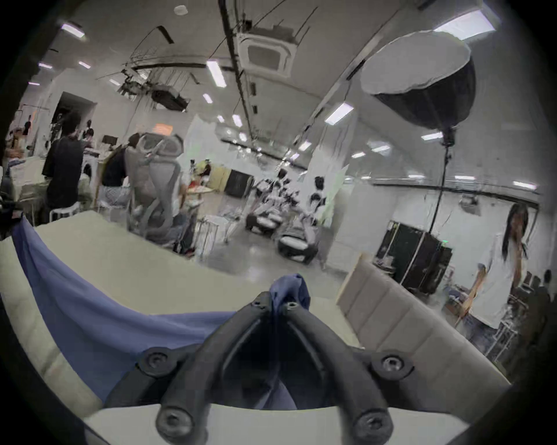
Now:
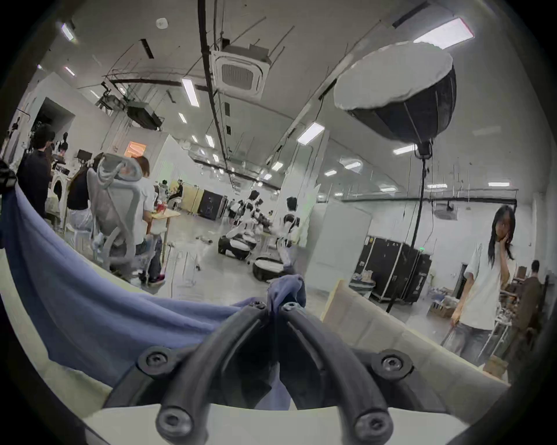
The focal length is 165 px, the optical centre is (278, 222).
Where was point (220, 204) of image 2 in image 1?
[246, 183]
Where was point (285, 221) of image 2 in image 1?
[312, 199]
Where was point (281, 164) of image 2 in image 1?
[308, 144]
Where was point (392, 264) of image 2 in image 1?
[413, 252]
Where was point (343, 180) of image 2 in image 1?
[371, 162]
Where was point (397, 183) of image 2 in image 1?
[425, 171]
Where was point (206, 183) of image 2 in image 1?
[233, 162]
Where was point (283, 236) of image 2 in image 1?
[309, 214]
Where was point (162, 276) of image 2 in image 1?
[192, 249]
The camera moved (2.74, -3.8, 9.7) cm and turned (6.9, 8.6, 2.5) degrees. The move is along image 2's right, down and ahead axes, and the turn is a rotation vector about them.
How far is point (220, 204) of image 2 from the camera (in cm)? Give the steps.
In image 1: (246, 183)
Lens distortion: small
Corrected for the turn = (246, 183) rotated by (-6.9, -8.6, -2.5) degrees = (219, 204)
Parallax in x = 219 − 220 = -1 px, too small to triangulate
Estimated depth ≈ 671.5 cm
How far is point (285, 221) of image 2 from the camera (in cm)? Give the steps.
In image 1: (312, 199)
Lens distortion: small
Corrected for the turn = (312, 199) rotated by (-6.9, -8.6, -2.5) degrees = (286, 218)
Parallax in y = 218 − 221 = -3 px, too small to triangulate
Estimated depth ≈ 269.7 cm
